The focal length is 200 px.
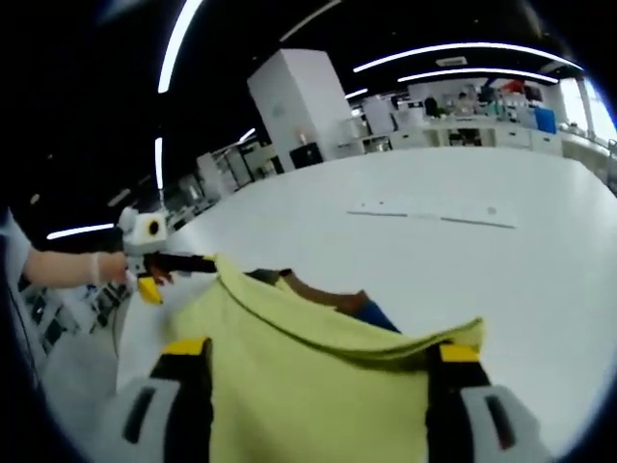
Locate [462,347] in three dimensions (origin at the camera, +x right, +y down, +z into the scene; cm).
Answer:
(7.5, 5.2, 7.6)

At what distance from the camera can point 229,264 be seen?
12.73 inches

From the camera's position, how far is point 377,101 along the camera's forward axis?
68.75 inches

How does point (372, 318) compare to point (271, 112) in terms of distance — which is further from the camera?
point (271, 112)

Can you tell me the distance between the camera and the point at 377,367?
0.386 feet

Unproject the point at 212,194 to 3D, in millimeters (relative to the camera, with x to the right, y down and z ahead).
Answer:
(-3072, -1549, 5194)

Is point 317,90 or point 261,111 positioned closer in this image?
point 317,90

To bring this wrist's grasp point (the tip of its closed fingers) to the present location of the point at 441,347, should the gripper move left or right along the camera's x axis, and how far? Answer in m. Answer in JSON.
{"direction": "right", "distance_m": 0.052}

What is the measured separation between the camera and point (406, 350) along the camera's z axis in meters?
0.11

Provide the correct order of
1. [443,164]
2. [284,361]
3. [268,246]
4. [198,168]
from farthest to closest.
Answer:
[198,168], [443,164], [268,246], [284,361]

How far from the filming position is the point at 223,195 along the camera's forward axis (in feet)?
17.55

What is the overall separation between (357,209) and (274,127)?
10.111ft

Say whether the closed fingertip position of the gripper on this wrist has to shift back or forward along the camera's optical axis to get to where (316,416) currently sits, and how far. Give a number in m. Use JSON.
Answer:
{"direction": "back", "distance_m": 0.028}

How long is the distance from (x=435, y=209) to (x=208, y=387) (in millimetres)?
330

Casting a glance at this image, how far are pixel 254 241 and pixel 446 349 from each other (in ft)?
1.30

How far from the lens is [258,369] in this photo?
0.485 feet

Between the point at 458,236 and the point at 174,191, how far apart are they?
6.17 m

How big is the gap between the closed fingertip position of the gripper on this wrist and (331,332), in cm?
2.7

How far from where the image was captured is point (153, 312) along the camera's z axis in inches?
13.43

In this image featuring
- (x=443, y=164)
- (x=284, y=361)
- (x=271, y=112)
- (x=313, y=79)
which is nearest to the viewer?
(x=284, y=361)

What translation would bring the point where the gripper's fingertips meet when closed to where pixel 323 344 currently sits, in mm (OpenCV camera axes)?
(-7, 21, 17)

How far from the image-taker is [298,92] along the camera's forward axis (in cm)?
207.6

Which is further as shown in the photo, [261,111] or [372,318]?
[261,111]

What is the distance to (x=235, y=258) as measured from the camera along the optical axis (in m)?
0.38

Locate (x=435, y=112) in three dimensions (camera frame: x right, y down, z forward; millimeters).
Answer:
(2928, -3368, 3567)

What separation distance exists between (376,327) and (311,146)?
264.6cm

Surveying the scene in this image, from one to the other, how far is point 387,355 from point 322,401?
0.06 metres
